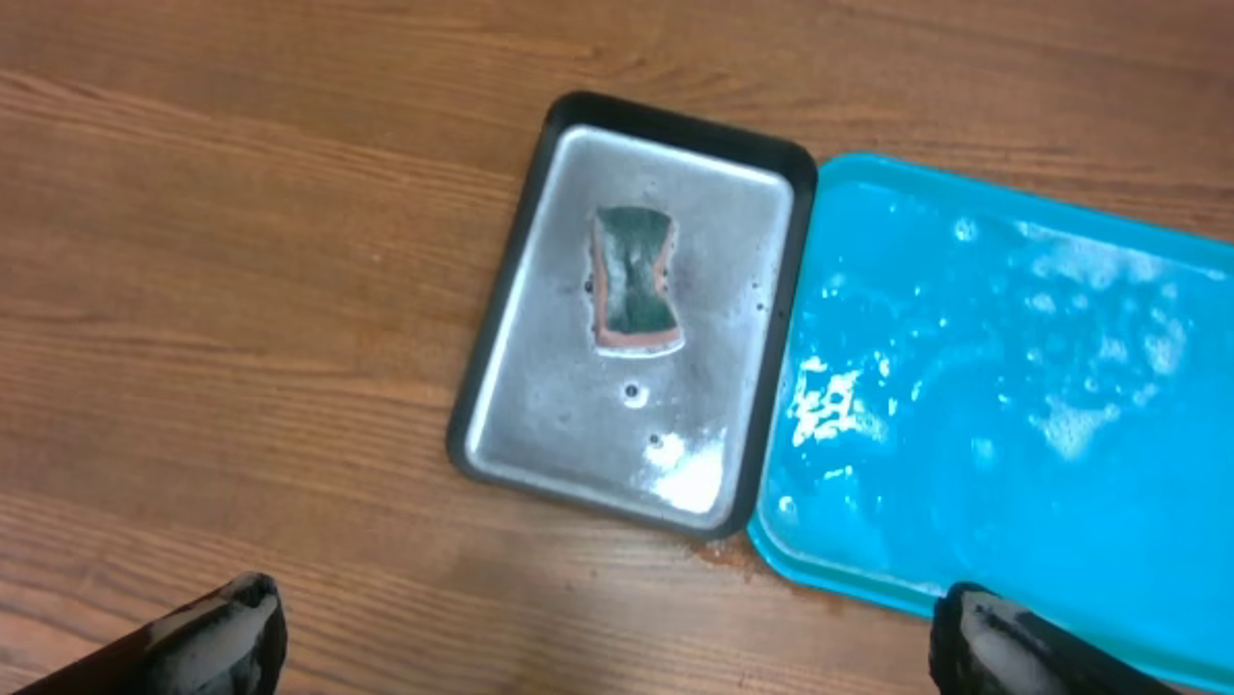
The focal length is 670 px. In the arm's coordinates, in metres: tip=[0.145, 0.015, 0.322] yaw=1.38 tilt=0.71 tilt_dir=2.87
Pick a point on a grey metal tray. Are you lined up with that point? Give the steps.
Grey metal tray: pixel (614, 404)
Going straight down, the gripper lands at: (571, 563)
Gap right in the image ~ 0.026 m
Gap up in the image ~ 0.099 m
Image right, in the arm's axes = (cos(yaw), sin(yaw)) = (cos(1.38), sin(1.38)) = (0.190, 0.982)
Image up, in the arm's axes = (-sin(yaw), cos(yaw)) = (-0.982, 0.190)
Move = gap right * image right + gap up * image up = 0.026 * (0.190, 0.982) + 0.099 * (-0.982, 0.190) = (-0.092, 0.044) m
New position = tip + move = (0.145, 0.015) + (-0.092, 0.044) = (0.053, 0.059) m
Distance to move = sqrt((-0.092)**2 + 0.044**2) = 0.102 m
Lined up (within 0.02 m)? 0.102 >= 0.02, so no
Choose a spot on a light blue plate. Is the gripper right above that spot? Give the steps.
Light blue plate: pixel (1017, 445)
Going straight down, the gripper lands at: (571, 563)
Gap right in the image ~ 0.293 m
Gap up in the image ~ 0.076 m
Image right, in the arm's axes = (cos(yaw), sin(yaw)) = (cos(1.38), sin(1.38)) = (0.190, 0.982)
Image up, in the arm's axes = (-sin(yaw), cos(yaw)) = (-0.982, 0.190)
Move = gap right * image right + gap up * image up = 0.293 * (0.190, 0.982) + 0.076 * (-0.982, 0.190) = (-0.019, 0.302) m
New position = tip + move = (0.145, 0.015) + (-0.019, 0.302) = (0.126, 0.317) m
Distance to move = sqrt((-0.019)**2 + 0.302**2) = 0.303 m
Lined up (within 0.02 m)? 0.303 >= 0.02, so no
